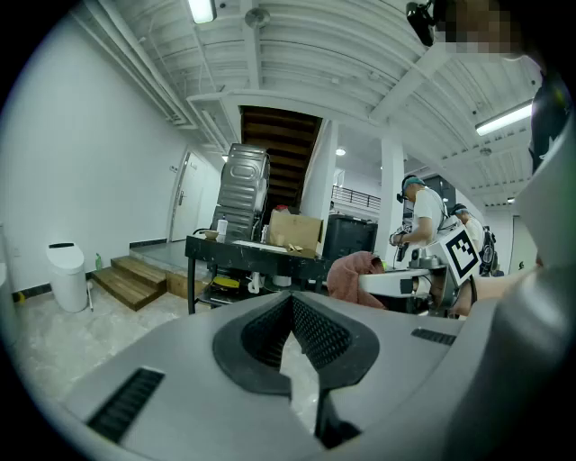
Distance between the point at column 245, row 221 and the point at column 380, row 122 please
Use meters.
2.40
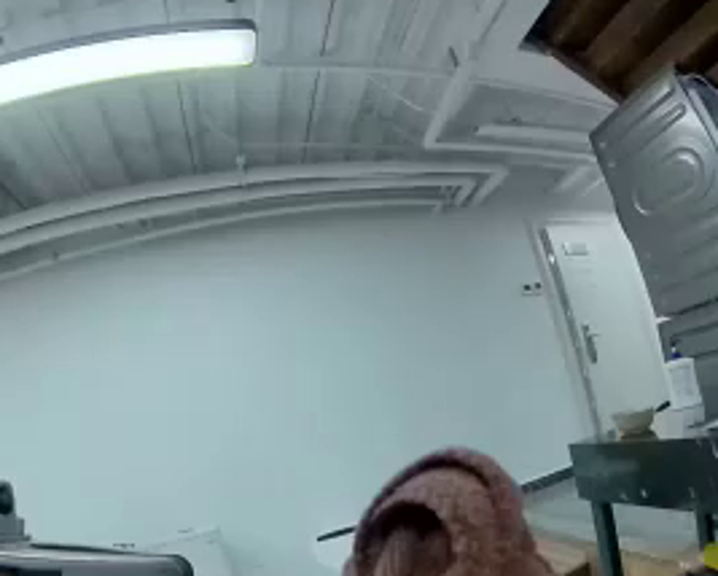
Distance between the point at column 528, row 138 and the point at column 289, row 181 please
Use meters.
1.61
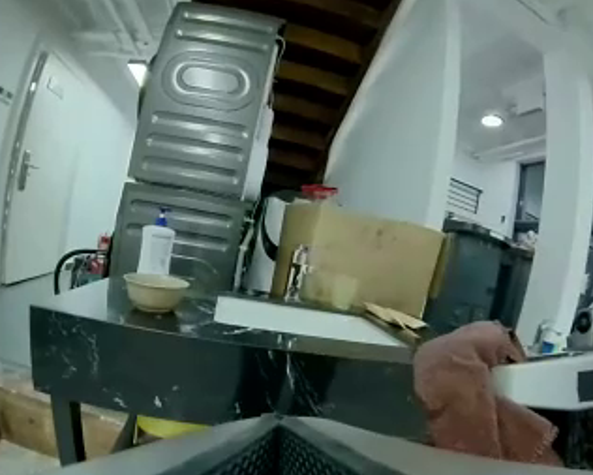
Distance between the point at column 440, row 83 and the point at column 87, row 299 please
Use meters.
1.70
